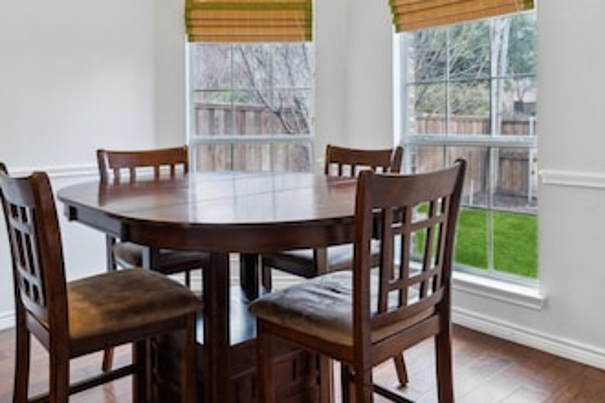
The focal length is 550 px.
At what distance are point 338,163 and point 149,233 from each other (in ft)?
4.71

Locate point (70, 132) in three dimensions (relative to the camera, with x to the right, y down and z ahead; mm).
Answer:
(-1373, -416, 3202)

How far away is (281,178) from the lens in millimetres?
2363

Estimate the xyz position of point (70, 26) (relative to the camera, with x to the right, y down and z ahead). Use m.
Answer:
(-1.37, -1.04, 3.11)

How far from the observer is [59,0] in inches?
120

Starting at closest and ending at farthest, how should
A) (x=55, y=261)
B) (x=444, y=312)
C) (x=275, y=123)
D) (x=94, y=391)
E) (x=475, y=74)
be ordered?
(x=55, y=261)
(x=444, y=312)
(x=94, y=391)
(x=475, y=74)
(x=275, y=123)

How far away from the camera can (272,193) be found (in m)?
1.97

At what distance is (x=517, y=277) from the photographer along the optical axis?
3025 mm

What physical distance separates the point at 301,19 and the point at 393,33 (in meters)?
0.60

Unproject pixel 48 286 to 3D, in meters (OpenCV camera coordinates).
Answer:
(-0.64, 0.21, 1.41)

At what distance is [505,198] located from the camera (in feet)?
9.75

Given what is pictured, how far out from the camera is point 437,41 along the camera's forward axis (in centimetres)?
312

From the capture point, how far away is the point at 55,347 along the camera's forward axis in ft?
4.74

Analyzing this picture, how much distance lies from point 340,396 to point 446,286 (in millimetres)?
1030

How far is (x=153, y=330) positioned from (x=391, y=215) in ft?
2.50

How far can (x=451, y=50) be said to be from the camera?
305 centimetres

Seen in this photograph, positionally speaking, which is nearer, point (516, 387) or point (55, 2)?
point (516, 387)

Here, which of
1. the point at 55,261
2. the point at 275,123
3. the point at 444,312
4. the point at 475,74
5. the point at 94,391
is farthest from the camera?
the point at 275,123

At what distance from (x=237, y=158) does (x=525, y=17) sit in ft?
6.33

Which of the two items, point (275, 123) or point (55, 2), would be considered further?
point (275, 123)

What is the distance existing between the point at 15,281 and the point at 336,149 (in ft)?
5.24

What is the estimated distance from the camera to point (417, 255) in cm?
343
